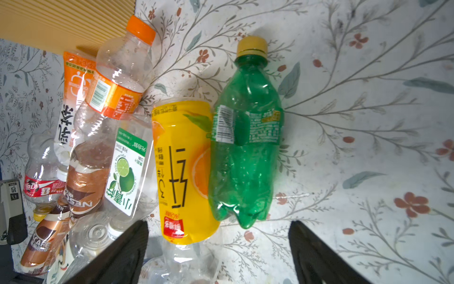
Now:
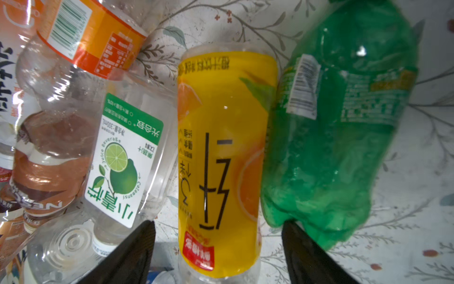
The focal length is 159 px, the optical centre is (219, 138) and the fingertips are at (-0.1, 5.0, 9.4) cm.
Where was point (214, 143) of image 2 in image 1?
[174, 151]
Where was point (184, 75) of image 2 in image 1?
[154, 117]
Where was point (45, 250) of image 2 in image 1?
[80, 237]
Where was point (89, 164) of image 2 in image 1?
[108, 173]
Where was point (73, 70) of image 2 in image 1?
[102, 117]
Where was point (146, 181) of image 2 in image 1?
[139, 182]
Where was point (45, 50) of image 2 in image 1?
[88, 108]
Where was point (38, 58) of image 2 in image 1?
[84, 112]
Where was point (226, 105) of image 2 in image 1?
[178, 129]
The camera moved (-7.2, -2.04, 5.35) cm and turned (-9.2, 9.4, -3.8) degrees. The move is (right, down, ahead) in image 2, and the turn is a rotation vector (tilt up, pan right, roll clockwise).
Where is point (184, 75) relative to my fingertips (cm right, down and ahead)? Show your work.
Same point in image 1: (154, 117)
Lens distortion: small
Without the rotation = (154, 117) rotated by (9.2, -9.4, 3.8) degrees = (120, 81)
Parallax in x = 120 - 184 = -64 px
Pixels from centre = 120 - 219 = -99 px
Depth = (focal length * move right - pixels from centre * move ahead) / parallax = (159 * (-7.2) - (-99) * 5.35) / (-64) = (-1144.8 - (-529.65)) / (-64) = -615.15 / (-64) = 9.6 cm
Right of the camera: about -2.0 cm
Down from the camera: about -3.5 cm
Offset = (right, down, depth) - fingertips = (-2.0, -3.5, 9.6) - (-0.1, 5.0, 9.4) = (-1.9, -8.5, 0.2) cm
Would closing now pinch that exact spot? no
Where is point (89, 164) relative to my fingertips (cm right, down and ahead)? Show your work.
Same point in image 1: (108, 173)
Lens distortion: small
Without the rotation = (108, 173) rotated by (9.2, -9.4, 3.8) degrees = (65, 141)
Parallax in x = 65 - 89 = -24 px
Pixels from centre = 65 - 219 = -154 px
Depth = (focal length * move right - pixels from centre * move ahead) / parallax = (159 * (-7.2) - (-154) * 5.35) / (-24) = (-1144.8 - (-823.9)) / (-24) = -320.9 / (-24) = 13.4 cm
Right of the camera: about -10.9 cm
Down from the camera: about 2.0 cm
Offset = (right, down, depth) - fingertips = (-10.9, 2.0, 13.4) - (-0.1, 5.0, 9.4) = (-10.8, -3.0, 4.0) cm
Would closing now pinch that exact spot? no
